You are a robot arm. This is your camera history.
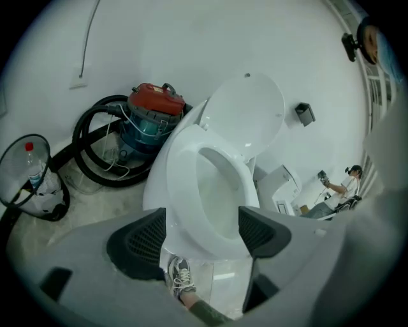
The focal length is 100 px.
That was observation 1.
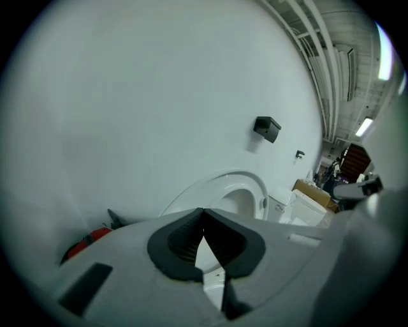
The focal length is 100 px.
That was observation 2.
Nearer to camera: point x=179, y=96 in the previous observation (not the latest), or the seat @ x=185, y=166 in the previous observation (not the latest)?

the seat @ x=185, y=166 in the previous observation (not the latest)

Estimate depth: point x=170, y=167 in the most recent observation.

about 45.7 cm

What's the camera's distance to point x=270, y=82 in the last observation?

about 51.8 cm

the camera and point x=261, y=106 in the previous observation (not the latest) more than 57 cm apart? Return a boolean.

false

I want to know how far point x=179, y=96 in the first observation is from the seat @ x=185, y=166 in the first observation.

about 51.4 cm

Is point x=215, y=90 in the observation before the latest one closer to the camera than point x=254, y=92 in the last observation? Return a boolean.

true

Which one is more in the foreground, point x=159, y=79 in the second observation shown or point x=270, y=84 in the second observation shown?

point x=159, y=79 in the second observation shown

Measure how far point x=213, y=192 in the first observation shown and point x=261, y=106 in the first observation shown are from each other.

about 46.9 cm

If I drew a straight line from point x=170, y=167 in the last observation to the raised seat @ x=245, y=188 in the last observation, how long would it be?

about 35.8 cm

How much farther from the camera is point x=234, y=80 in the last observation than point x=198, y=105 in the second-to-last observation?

6.4 cm

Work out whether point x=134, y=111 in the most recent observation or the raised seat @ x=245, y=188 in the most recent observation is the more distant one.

point x=134, y=111 in the most recent observation

